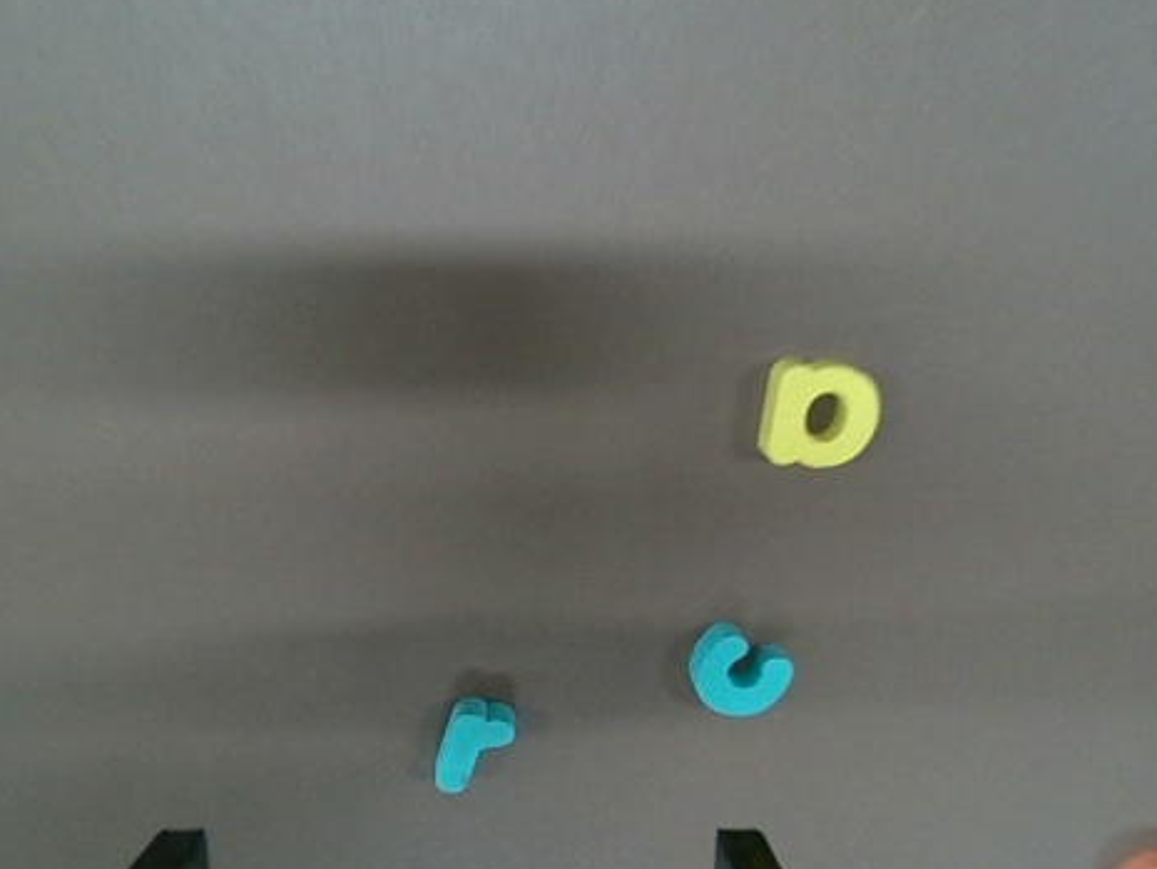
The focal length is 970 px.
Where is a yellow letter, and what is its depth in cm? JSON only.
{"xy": [799, 382], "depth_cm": 21.9}
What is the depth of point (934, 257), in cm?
21.8
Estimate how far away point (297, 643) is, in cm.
24.0
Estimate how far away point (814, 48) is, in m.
0.200
